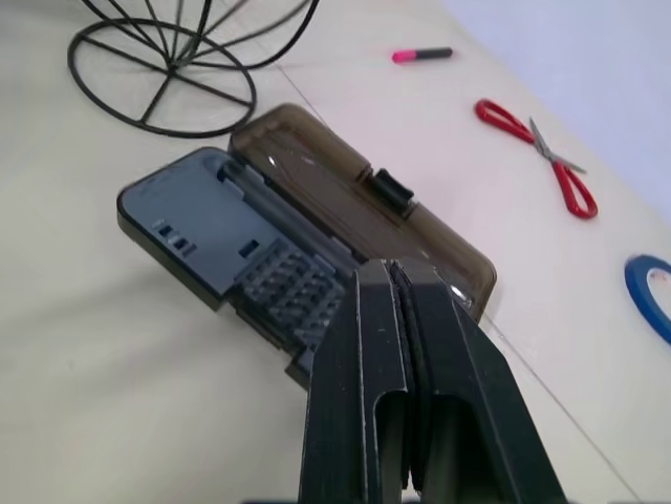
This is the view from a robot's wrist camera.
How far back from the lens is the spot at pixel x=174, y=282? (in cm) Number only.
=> 21.2
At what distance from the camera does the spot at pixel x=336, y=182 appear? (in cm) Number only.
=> 30.3
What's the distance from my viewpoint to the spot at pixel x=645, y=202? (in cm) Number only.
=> 53.5
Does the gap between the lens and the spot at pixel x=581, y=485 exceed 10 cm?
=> yep
